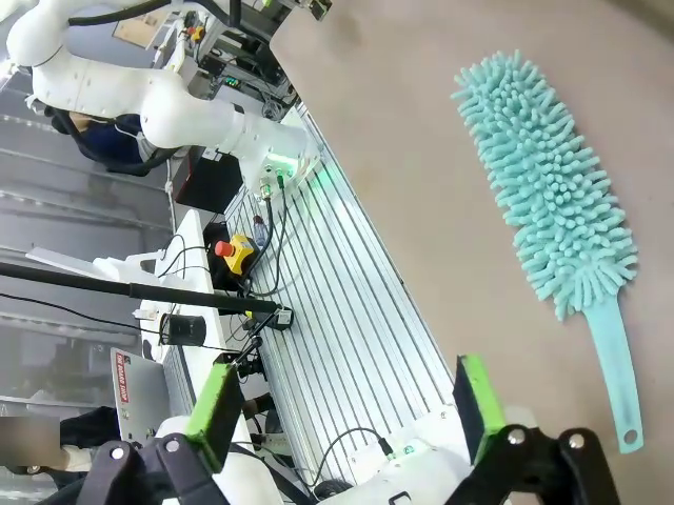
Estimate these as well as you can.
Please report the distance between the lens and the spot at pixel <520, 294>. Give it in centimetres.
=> Its depth is about 35 centimetres.
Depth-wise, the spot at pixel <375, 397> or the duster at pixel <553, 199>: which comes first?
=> Should be the duster at pixel <553, 199>.
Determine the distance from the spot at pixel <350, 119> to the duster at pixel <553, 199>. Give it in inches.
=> That's roughly 14 inches.
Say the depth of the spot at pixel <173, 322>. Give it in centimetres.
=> It's roughly 88 centimetres from the lens.
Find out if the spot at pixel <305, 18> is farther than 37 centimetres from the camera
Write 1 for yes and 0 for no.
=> 1
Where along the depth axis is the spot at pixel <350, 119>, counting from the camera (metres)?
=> Estimated at 0.59 metres.
